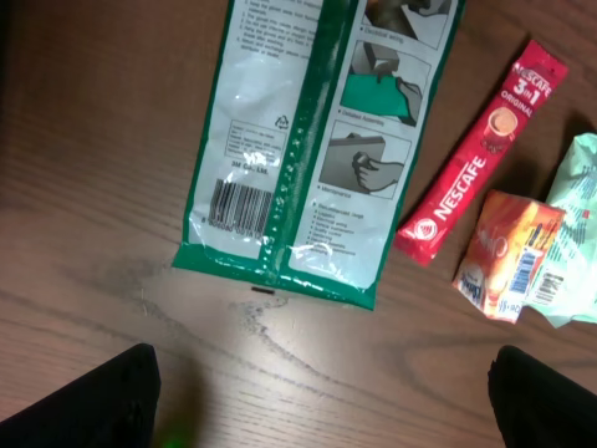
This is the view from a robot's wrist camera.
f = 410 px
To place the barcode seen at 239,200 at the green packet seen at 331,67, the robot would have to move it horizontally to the right in the image.
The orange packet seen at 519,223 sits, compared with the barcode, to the right in the photo.
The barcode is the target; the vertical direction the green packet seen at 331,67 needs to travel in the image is down.
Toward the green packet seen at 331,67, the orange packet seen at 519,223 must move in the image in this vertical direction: up.
